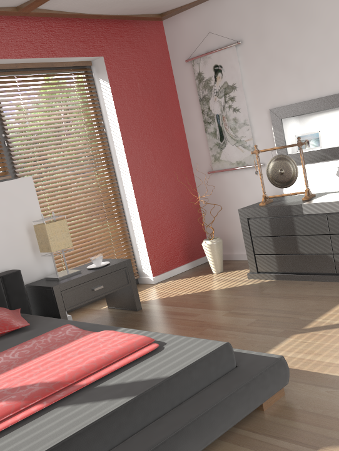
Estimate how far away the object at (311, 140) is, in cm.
479.4
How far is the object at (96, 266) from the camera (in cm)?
431.5
